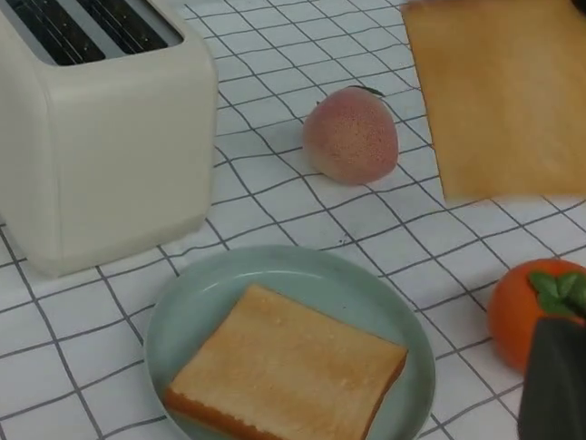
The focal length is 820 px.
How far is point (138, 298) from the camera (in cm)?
55.8
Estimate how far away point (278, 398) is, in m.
0.47
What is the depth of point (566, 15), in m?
0.41
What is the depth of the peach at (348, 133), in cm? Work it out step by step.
Actual span ≈ 7.9 cm
Opposite edges: (336, 91), (364, 184)
Apparent span = √((364 − 336)² + (184 − 91)²) = 97 px
Distance = focal length × actual span / apparent span = 820 × 7.9 / 97 = 66.8 cm
